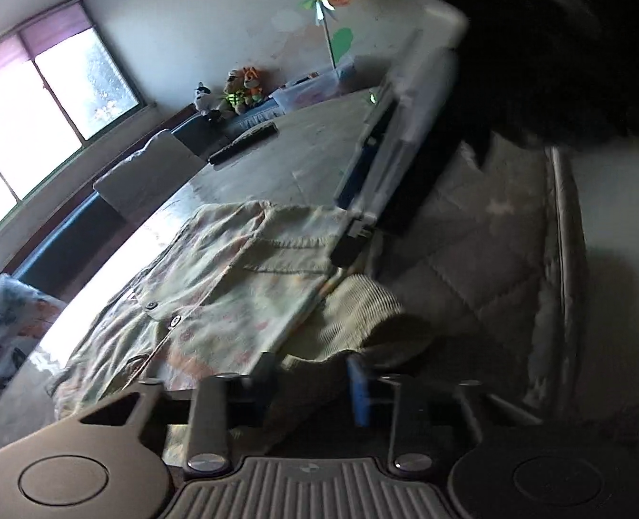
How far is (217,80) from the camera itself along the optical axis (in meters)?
2.144

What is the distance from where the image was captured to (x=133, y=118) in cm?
245.5

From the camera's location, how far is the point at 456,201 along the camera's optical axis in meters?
0.250

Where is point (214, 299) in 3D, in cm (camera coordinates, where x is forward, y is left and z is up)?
(26.3, 8.1, -3.0)

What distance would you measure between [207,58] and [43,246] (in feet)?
5.181

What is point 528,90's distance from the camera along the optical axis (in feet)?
0.385

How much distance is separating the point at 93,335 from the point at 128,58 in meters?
2.944

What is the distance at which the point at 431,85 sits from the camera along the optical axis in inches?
5.10

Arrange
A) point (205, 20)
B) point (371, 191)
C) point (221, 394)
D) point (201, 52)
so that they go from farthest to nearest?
point (201, 52) > point (205, 20) > point (371, 191) > point (221, 394)

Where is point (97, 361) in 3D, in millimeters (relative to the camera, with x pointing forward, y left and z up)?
(304, 230, -103)

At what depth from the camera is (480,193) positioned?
24.3 cm

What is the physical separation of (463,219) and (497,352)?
112mm

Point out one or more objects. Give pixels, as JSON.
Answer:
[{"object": "dark sleeve", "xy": [546, 36]}]

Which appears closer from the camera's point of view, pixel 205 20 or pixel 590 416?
pixel 590 416

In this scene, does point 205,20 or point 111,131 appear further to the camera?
point 111,131

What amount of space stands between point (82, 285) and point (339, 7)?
1878mm

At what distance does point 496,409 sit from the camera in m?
0.075

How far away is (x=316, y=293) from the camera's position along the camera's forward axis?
0.716 feet
